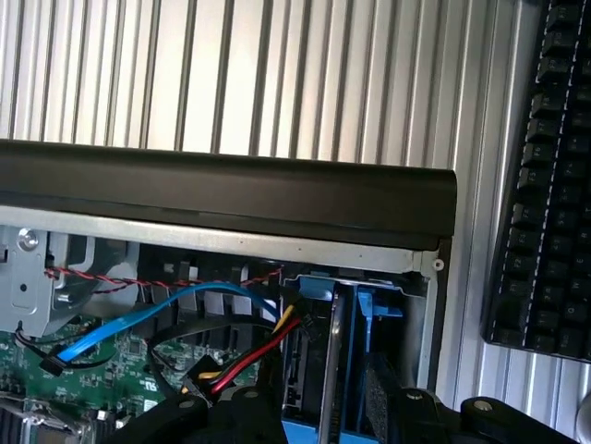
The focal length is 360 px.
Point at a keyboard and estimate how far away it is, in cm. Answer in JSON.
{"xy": [554, 185], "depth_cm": 27.5}
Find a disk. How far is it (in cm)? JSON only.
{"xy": [331, 363], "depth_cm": 18.7}
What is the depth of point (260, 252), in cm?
17.2
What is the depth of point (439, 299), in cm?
15.9
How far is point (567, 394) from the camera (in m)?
0.302
